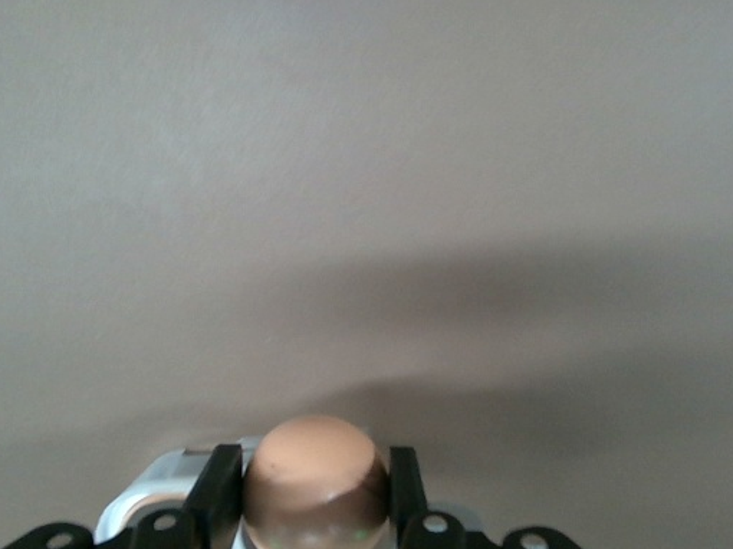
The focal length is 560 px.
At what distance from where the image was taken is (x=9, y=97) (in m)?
0.223

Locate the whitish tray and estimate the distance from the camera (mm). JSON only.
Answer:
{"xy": [147, 493], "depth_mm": 210}

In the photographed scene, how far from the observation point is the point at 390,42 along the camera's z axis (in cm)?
22.0

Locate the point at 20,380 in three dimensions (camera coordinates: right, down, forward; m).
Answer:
(-0.152, 0.046, 0.239)

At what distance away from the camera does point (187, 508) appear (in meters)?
0.123

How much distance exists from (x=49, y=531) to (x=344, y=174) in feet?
0.523

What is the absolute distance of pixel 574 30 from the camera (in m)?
0.220

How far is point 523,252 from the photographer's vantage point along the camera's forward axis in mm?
231

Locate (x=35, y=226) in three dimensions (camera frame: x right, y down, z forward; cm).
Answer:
(-14.0, -2.0, 23.0)

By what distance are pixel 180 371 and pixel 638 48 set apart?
0.230 metres

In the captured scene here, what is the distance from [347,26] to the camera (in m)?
0.220

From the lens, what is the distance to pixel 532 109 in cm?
22.3

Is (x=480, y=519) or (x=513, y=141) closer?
(x=513, y=141)

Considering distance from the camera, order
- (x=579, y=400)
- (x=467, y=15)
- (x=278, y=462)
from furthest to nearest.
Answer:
(x=579, y=400) → (x=467, y=15) → (x=278, y=462)

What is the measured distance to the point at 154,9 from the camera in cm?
21.9

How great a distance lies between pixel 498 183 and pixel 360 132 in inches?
2.34

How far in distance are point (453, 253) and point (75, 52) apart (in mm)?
174

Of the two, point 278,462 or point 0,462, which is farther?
point 0,462

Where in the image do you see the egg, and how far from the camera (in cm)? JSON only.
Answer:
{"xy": [315, 505], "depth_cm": 13.9}
